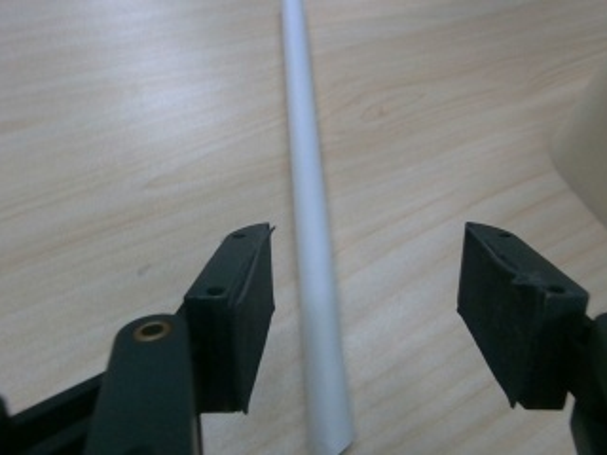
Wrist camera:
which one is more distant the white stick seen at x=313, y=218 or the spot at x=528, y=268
the white stick seen at x=313, y=218

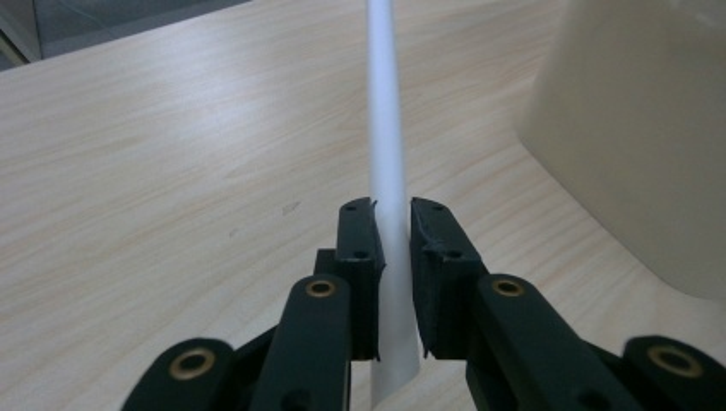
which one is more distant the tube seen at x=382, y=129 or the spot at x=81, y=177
the spot at x=81, y=177

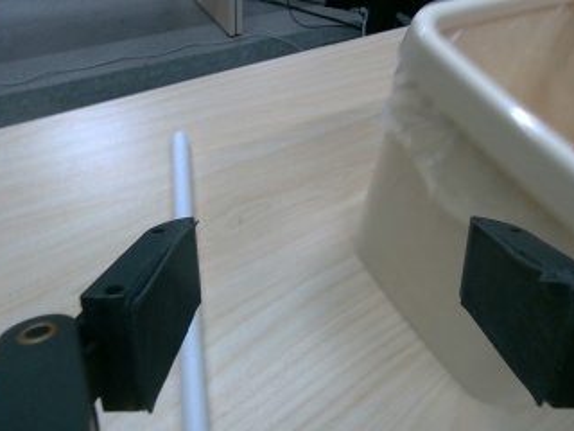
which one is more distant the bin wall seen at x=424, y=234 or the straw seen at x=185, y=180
the straw

